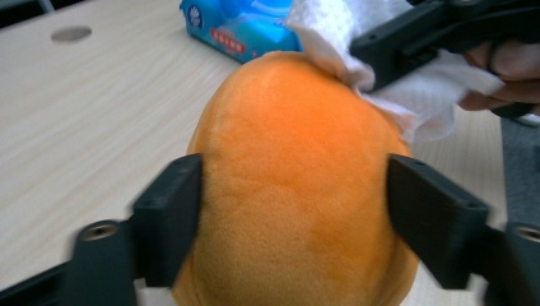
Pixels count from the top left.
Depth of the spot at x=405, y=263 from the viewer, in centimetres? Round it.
10
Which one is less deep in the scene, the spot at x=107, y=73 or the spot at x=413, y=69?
spot at x=413, y=69
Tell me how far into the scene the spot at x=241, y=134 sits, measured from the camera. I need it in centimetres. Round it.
9
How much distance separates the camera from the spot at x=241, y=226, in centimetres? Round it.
8
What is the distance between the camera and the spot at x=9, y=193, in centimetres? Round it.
20
